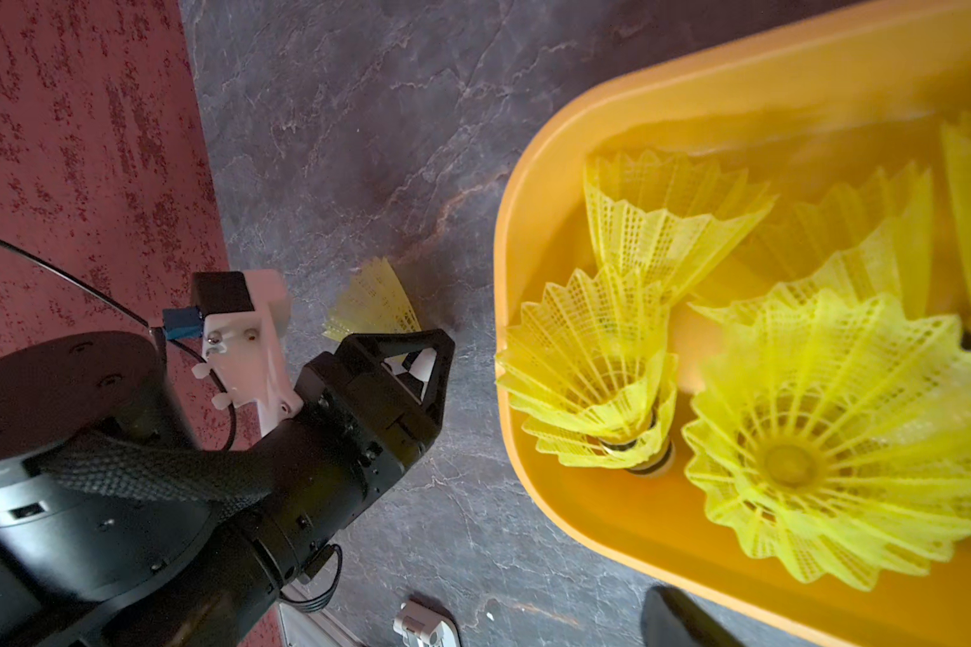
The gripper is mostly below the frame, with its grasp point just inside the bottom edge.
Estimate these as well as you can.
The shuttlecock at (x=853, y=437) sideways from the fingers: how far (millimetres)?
125 millimetres to the right, approximately.
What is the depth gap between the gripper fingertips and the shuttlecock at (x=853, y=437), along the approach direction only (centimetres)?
The shuttlecock at (x=853, y=437) is 4.5 centimetres ahead.
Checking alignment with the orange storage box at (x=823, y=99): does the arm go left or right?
For the orange storage box at (x=823, y=99), it's right.
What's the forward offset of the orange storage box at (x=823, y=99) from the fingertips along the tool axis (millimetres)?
About 92 millimetres along the axis.
